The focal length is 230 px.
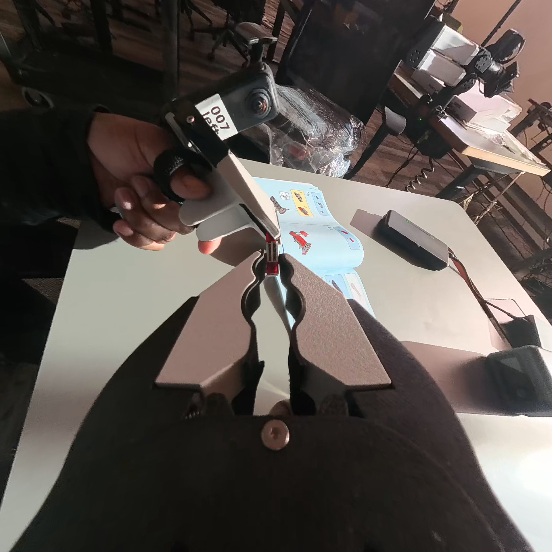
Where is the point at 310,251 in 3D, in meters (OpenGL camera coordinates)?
(0.043, 0.031, -0.288)

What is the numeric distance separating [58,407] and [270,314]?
0.185 m

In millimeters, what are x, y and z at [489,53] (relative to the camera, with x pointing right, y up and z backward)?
(748, 782, -813)

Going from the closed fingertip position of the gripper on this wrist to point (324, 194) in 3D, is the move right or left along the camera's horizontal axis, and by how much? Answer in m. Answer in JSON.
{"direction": "right", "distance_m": 0.088}

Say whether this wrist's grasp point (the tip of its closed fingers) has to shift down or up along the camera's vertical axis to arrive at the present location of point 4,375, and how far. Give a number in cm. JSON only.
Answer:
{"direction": "down", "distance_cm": 9.4}

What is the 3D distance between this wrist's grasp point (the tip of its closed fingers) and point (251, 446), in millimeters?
116

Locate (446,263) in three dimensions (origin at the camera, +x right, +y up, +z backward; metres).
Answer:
(0.289, 0.022, -0.394)

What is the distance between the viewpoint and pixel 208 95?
0.208 metres

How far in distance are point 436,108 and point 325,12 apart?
1.908ft

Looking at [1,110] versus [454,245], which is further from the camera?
[1,110]

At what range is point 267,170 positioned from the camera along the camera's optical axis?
0.395 metres

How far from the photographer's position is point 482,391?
30.7 cm

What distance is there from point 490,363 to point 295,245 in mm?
329

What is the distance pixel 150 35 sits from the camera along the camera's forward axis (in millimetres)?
2231

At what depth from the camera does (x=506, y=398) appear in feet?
0.990

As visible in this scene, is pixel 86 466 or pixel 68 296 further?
pixel 68 296

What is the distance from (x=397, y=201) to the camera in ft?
1.618

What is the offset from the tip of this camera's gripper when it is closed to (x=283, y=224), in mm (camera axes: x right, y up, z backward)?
(12, 57, -167)

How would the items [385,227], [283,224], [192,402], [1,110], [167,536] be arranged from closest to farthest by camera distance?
[167,536]
[192,402]
[283,224]
[385,227]
[1,110]

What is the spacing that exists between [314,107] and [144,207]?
90.7 cm

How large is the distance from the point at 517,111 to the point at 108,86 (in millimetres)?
2267

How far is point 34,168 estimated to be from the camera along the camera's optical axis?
19.6 cm

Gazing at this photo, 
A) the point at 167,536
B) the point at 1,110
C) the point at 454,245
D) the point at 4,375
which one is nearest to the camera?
the point at 167,536

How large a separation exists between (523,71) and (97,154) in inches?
183.56

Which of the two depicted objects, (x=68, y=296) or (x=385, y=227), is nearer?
(x=68, y=296)

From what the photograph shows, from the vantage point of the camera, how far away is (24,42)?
1332 mm

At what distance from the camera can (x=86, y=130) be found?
196 mm
